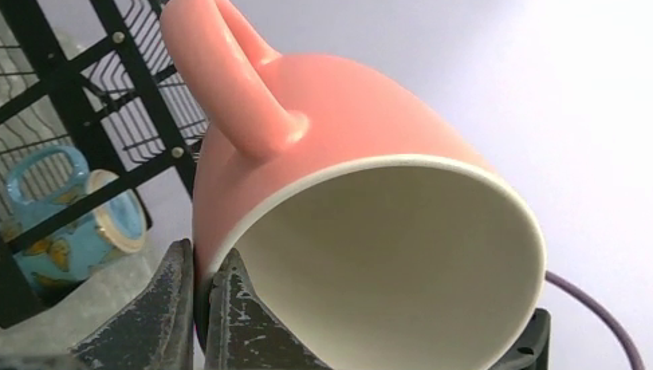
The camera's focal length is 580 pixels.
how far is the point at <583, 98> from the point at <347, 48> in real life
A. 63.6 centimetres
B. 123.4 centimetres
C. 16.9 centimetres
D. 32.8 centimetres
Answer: D
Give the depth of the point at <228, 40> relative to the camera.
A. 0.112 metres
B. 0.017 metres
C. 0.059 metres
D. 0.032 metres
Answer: A
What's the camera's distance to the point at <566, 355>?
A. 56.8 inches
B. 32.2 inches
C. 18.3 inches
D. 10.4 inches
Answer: B
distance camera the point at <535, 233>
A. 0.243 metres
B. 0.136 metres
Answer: B
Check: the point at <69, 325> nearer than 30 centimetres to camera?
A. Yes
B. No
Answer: B
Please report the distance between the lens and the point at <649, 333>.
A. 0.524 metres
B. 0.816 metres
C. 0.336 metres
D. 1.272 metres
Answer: B
